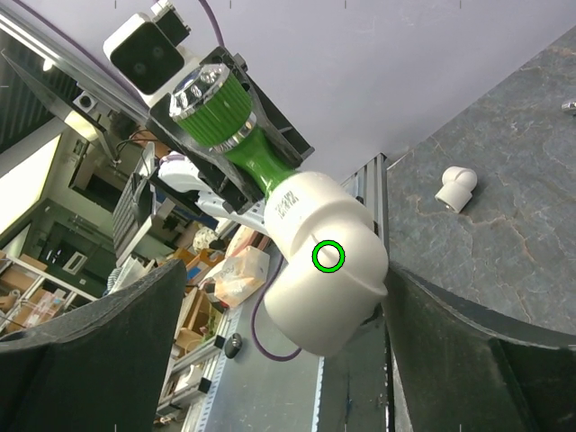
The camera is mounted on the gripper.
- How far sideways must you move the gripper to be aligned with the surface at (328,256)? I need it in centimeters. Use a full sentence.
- The side-to-side move that centers the gripper on the surface at (328,256) is 1.5 centimeters right.
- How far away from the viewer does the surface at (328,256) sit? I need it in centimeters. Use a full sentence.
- From where the picture was taken, the surface at (328,256) is about 11.1 centimeters away.
